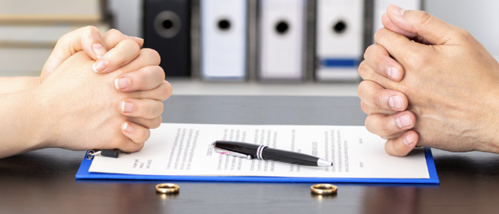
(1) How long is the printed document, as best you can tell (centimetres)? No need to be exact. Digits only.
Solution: 30
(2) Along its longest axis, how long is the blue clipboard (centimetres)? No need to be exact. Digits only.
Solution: 31
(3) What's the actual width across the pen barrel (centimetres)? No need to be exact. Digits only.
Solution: 1
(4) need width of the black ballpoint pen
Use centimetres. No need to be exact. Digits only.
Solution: 1
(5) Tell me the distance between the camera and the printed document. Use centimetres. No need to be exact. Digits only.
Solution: 85
